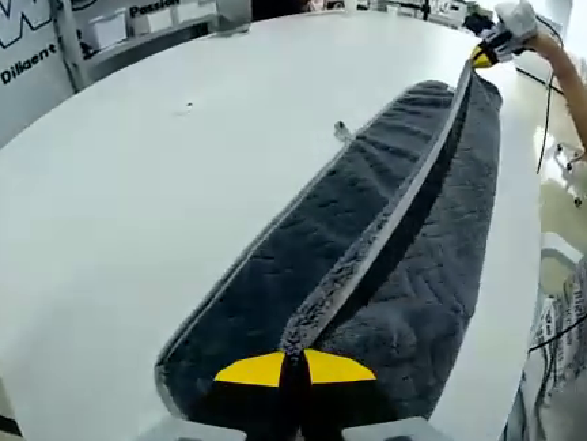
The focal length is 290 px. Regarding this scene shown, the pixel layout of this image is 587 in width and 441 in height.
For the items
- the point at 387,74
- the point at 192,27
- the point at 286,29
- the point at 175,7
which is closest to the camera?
the point at 387,74

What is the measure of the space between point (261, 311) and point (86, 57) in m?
2.32

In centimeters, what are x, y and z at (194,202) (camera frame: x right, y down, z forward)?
(-10.9, -2.0, 30.4)

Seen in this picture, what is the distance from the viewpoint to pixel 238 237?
269 mm

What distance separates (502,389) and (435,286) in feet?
0.37

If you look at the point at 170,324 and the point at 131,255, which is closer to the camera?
the point at 170,324

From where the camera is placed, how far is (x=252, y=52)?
0.70 m

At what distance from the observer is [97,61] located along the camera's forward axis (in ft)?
4.61

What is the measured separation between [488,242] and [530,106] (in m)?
0.59

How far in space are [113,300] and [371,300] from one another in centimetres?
22.8

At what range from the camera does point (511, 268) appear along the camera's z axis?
230 millimetres

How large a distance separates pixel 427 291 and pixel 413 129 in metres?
0.27

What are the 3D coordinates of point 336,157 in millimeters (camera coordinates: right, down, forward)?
(51, -76, 338)

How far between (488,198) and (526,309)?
148mm

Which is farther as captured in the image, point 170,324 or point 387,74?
point 387,74

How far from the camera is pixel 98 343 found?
19.4 centimetres

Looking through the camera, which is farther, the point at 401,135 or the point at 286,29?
the point at 286,29

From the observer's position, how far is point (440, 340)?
17.8 cm

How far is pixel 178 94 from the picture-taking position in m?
0.52

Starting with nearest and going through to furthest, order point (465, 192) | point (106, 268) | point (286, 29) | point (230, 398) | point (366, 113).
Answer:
point (230, 398), point (106, 268), point (465, 192), point (366, 113), point (286, 29)

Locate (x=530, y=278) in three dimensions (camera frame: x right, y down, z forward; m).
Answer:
(0.248, 0.061, 0.220)

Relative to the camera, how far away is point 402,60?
2.119ft

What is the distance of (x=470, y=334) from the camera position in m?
0.19
